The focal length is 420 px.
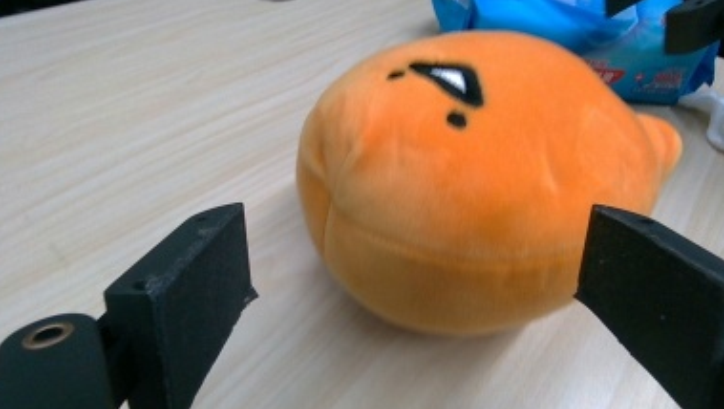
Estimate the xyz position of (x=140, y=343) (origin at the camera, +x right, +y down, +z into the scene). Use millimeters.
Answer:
(-34, 21, 66)

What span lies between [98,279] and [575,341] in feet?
0.709

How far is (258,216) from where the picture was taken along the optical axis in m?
0.221

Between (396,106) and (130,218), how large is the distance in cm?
16.2

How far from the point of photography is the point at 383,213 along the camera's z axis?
0.390 ft

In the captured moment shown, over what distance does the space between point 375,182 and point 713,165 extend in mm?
287

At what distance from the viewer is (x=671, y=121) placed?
1.010ft

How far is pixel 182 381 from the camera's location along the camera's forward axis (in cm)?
7.1

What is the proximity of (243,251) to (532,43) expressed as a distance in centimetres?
12.5

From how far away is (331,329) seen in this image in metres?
0.180

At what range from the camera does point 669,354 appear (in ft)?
0.234

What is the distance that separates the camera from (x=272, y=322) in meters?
0.182

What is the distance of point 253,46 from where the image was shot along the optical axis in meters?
0.344

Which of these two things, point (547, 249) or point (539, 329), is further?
point (539, 329)

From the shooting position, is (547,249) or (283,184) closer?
(547,249)

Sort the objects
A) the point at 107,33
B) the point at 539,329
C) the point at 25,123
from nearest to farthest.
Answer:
the point at 539,329, the point at 25,123, the point at 107,33

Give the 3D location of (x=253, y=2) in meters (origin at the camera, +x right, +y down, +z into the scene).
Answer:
(-0.106, -0.197, 0.405)

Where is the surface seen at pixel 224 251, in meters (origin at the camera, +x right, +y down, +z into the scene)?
(-0.028, 0.010, 0.086)

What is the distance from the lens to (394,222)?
0.118m

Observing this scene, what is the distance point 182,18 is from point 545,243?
14.84 inches

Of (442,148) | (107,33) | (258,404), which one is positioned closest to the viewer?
(442,148)

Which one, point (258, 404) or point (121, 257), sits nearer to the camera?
point (258, 404)
